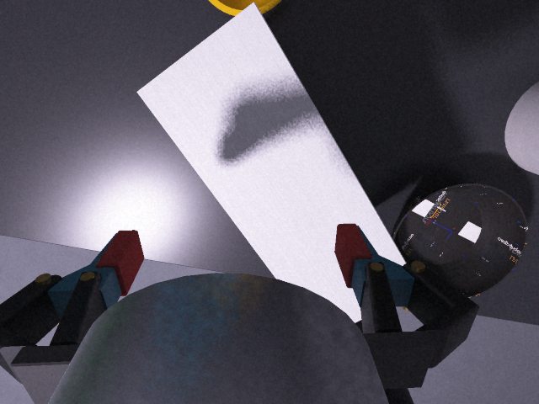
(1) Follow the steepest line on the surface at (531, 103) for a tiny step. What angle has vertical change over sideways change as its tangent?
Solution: approx. 90 deg
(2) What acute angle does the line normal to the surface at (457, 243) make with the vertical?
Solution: approx. 0 deg
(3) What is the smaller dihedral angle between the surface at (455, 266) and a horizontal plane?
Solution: approx. 55 deg
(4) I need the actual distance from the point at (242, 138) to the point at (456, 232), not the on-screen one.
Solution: approx. 0.282 m
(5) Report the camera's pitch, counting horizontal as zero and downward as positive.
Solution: approx. 69 deg
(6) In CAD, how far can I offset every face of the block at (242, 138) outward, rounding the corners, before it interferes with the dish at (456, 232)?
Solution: approx. 0.016 m
